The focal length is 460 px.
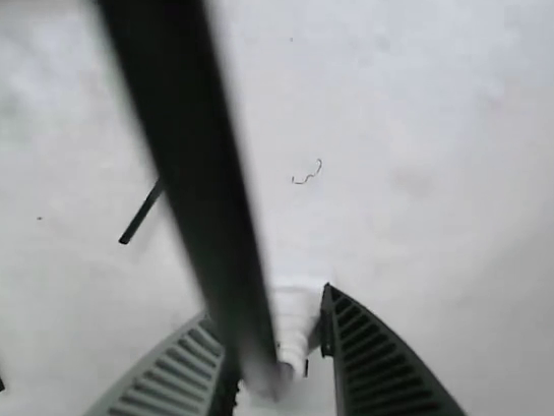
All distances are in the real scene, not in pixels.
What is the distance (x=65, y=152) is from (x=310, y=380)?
12.8 centimetres

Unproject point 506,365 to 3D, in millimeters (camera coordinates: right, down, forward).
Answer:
(86, 59, 171)

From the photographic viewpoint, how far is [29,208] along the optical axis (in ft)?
0.590

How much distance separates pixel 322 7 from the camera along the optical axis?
155mm

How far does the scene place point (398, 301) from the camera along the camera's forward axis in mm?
172

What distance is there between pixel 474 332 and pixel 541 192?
0.056 metres

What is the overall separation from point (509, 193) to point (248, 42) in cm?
10.5

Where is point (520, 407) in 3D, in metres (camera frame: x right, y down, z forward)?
(0.092, 0.075, 0.173)

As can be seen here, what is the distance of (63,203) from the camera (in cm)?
17.8

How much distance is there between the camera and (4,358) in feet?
0.636

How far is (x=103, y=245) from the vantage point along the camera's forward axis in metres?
0.180

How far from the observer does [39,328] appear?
190 mm

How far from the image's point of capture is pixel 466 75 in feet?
0.511

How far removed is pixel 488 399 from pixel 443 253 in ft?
0.196

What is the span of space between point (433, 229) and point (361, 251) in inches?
1.06

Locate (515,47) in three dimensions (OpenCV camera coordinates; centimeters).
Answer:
(7.9, -5.3, 15.2)

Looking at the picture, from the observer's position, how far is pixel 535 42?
0.152 meters

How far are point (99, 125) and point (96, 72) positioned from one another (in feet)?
0.061
